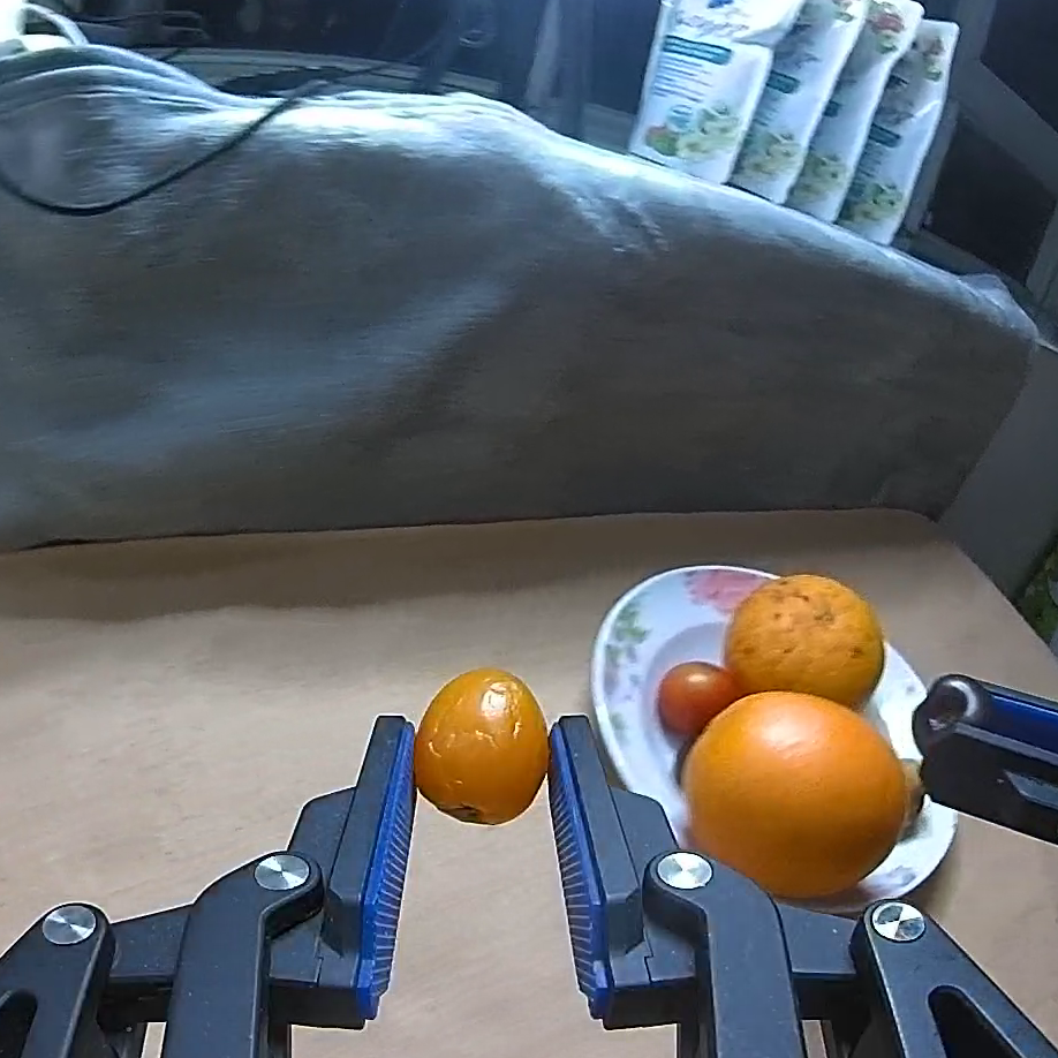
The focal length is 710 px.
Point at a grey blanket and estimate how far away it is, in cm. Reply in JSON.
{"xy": [397, 307], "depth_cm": 25.4}
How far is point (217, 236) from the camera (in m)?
0.22
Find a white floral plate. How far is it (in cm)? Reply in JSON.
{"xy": [672, 618], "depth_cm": 31.5}
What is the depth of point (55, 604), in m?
0.26
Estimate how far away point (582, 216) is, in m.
0.26
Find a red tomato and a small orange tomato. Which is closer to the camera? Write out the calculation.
Red tomato: at (692, 692), depth ≈ 27.6 cm
Small orange tomato: at (481, 743), depth ≈ 11.4 cm
Compare the depths: 11.4 < 27.6
Closer: small orange tomato
